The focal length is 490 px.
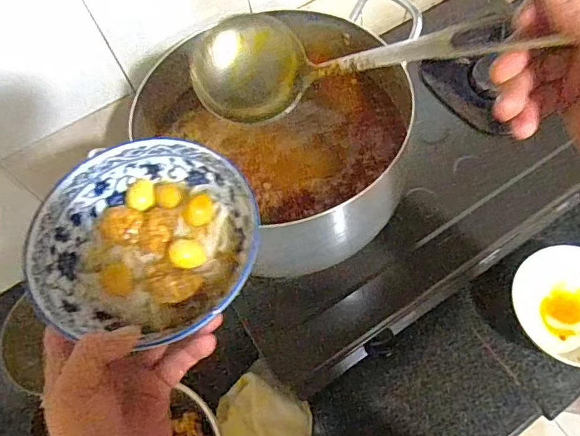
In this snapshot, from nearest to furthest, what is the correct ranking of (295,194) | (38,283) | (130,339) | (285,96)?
(130,339), (38,283), (285,96), (295,194)

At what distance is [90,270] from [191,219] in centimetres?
9.5

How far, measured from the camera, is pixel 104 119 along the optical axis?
0.711m

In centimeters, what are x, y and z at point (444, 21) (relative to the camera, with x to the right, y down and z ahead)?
(30.2, -38.4, 93.0)

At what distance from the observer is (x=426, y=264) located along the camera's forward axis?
679mm

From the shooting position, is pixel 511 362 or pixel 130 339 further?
pixel 511 362

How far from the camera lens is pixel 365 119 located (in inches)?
24.64

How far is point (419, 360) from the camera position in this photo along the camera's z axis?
27.07 inches

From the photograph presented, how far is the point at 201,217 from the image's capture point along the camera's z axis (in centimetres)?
41.0

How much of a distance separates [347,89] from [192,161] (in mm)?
308

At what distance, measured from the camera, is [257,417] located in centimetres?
66.7

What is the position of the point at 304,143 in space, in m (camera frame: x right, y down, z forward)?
(0.019, -0.094, 0.618)

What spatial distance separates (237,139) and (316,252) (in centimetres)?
17.7

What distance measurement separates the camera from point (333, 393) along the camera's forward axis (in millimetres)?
682

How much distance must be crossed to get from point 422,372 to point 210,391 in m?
0.294

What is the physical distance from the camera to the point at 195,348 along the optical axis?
1.211 ft

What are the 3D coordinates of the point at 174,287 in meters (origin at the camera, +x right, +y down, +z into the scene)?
(-0.086, 0.052, 0.374)

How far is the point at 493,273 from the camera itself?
72.5 centimetres

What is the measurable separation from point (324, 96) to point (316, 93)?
12 mm

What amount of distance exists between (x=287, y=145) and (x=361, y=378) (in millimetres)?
339

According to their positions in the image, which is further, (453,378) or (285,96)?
(453,378)

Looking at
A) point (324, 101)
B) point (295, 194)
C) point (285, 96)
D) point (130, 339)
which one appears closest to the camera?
point (130, 339)

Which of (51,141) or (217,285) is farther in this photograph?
(51,141)
